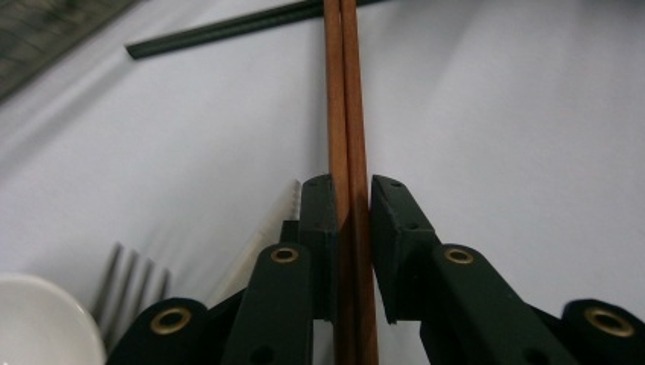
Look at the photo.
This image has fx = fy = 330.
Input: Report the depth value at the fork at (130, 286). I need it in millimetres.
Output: 106 millimetres.
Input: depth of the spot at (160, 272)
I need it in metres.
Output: 0.109 metres.
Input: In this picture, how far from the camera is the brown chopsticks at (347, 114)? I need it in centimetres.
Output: 11.3 centimetres.
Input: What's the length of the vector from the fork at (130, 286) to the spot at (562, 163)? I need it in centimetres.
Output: 17.4 centimetres.
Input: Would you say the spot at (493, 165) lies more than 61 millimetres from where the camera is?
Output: Yes.
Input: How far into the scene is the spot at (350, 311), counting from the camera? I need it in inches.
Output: 3.4 inches.
